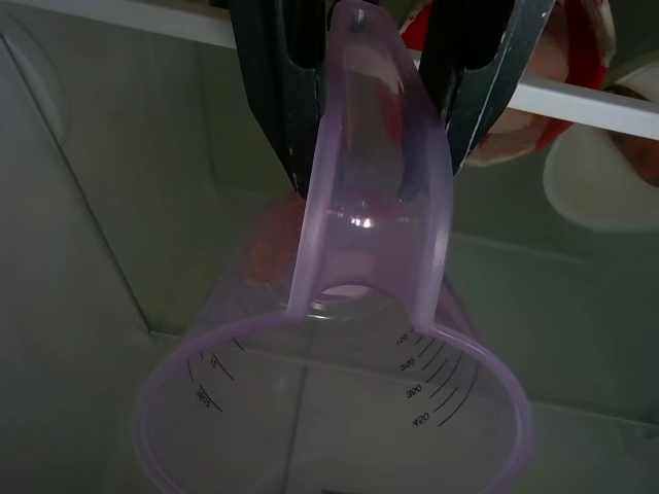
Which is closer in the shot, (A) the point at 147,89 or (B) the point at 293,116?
(B) the point at 293,116

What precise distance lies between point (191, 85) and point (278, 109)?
0.866 ft

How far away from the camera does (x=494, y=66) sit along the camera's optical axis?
6.6 cm

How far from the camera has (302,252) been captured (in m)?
0.070

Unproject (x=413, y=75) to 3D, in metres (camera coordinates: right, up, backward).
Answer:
(0.017, 0.035, -0.081)

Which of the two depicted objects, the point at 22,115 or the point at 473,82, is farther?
the point at 22,115

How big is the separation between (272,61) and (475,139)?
0.040 m

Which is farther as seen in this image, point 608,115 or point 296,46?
point 608,115

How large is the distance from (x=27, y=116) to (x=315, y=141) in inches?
6.43

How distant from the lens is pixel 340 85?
2.94 inches

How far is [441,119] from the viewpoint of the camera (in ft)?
0.245

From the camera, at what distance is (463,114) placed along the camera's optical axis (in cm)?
7.3

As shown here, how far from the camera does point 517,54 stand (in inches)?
2.59

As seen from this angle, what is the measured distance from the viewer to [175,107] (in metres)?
0.293

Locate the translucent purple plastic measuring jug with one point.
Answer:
(340, 391)

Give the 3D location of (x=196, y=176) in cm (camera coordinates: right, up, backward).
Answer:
(-11.6, 6.7, -35.4)

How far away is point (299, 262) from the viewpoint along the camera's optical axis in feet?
0.232
